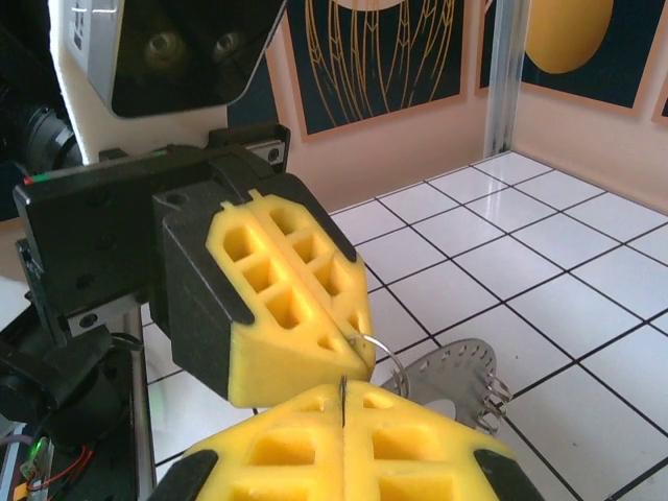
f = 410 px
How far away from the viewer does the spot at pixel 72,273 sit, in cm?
11.9 cm
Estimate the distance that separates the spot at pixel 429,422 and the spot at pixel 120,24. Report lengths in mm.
97 mm
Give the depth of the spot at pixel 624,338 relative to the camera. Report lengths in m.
0.416 m
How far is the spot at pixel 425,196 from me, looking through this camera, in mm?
694 mm
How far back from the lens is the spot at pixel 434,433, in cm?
6.9 cm
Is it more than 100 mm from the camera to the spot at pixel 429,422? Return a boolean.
false
